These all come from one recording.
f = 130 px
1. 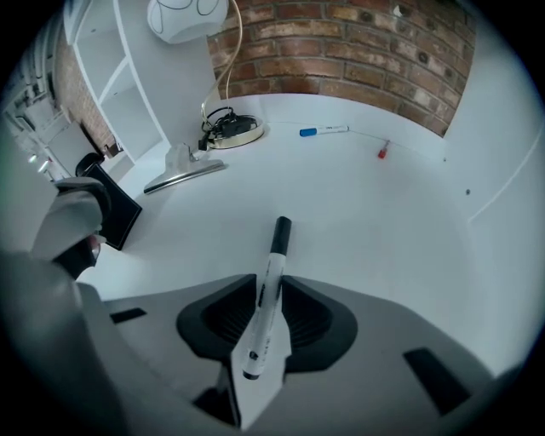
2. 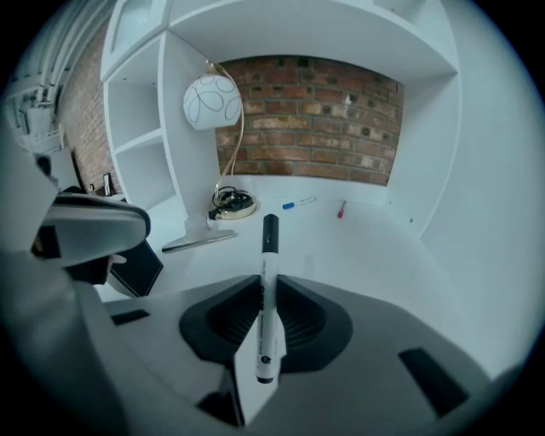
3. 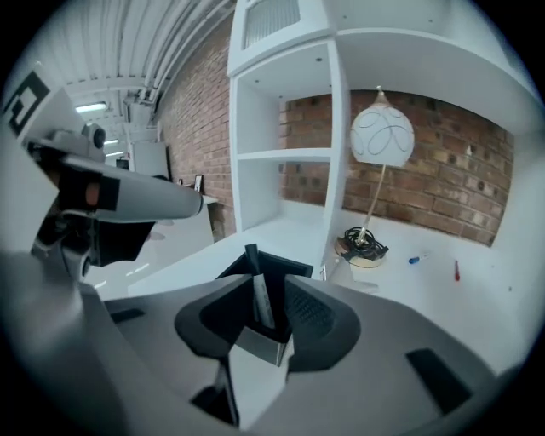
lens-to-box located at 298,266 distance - 139 millimeters
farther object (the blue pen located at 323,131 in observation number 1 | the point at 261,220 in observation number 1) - the blue pen located at 323,131 in observation number 1
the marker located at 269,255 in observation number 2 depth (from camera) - 117 millimeters
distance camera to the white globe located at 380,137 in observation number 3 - 158 millimeters
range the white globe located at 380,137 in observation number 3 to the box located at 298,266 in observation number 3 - 243 millimeters
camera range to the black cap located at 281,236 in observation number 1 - 128 millimeters
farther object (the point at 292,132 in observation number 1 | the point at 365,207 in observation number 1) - the point at 292,132 in observation number 1
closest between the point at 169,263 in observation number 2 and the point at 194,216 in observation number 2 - the point at 169,263 in observation number 2
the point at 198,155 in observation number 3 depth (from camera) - 1082 millimeters
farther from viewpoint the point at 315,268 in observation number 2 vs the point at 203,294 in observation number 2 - the point at 315,268 in observation number 2
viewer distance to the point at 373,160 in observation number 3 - 190 millimeters
